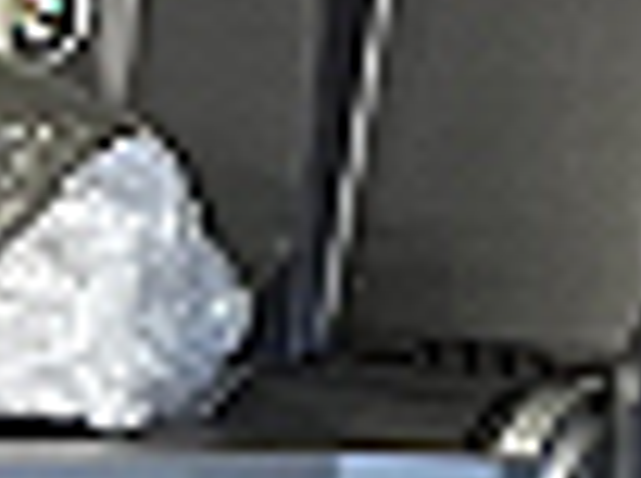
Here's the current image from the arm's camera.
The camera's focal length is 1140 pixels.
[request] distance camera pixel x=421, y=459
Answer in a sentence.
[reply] Pixel x=421, y=459 has a depth from the camera of 0.372 m.
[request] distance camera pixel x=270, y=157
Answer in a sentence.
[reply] Pixel x=270, y=157 has a depth from the camera of 0.584 m.
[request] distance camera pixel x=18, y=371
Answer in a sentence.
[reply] Pixel x=18, y=371 has a depth from the camera of 0.363 m.
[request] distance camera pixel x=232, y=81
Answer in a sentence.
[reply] Pixel x=232, y=81 has a depth from the camera of 0.607 m.
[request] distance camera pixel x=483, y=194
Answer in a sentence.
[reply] Pixel x=483, y=194 has a depth from the camera of 0.539 m.
